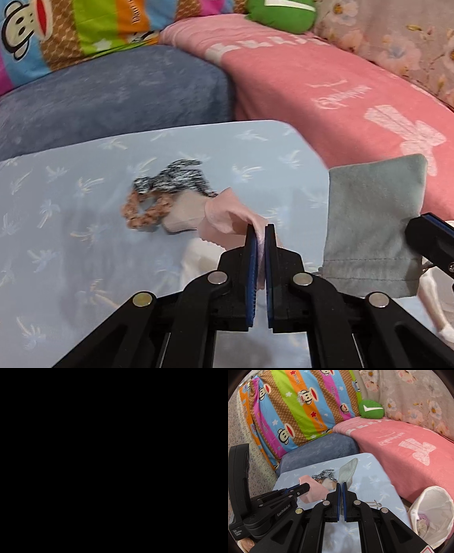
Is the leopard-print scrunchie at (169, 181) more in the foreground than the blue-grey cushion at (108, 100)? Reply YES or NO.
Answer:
YES.
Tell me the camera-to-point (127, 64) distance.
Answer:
68.6 centimetres.
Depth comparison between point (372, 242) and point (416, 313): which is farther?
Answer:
Point (416, 313).
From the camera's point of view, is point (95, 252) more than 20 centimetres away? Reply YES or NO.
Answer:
YES.
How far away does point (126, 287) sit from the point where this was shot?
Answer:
25.0 centimetres.
